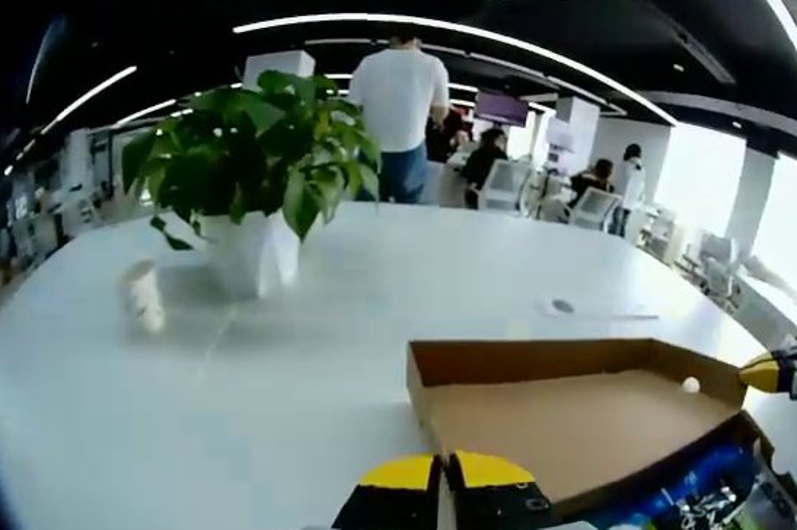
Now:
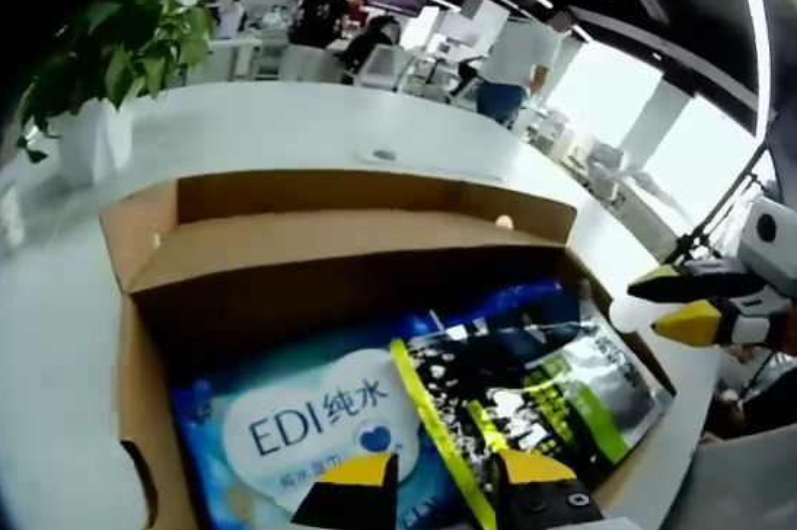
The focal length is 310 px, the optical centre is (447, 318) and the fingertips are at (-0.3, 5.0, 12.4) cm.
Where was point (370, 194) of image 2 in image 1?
[581, 360]
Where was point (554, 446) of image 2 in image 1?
out of view
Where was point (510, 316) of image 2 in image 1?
[712, 482]
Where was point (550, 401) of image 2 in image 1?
out of view
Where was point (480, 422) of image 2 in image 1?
out of view
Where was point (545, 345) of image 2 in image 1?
[735, 502]
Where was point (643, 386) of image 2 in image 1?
[790, 515]
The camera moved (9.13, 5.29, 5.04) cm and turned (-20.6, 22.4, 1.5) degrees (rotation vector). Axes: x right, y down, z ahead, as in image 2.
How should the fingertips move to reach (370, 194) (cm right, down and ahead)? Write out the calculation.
Match in image 1: (581, 360)
Lens distortion: too large to triangulate
Depth by eye ~ 27.6 cm
Right of the camera ~ -7.4 cm
Down from the camera ~ -12.0 cm
From the fingertips = (right, down, depth) - fingertips = (-7.4, -12.0, 27.6) - (-0.3, 5.0, 12.4) = (-7.1, -17.0, 15.2) cm
Between the fingers? no
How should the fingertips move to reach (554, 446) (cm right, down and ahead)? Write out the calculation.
Match in image 1: out of view, so can't triangulate
Depth by eye ~ 14.1 cm
Right of the camera ~ 5.4 cm
Down from the camera ~ 6.5 cm
From the fingertips = (right, down, depth) - fingertips = (5.4, 6.5, 14.1) - (-0.3, 5.0, 12.4) = (5.7, 1.5, 1.7) cm
Between the fingers? no
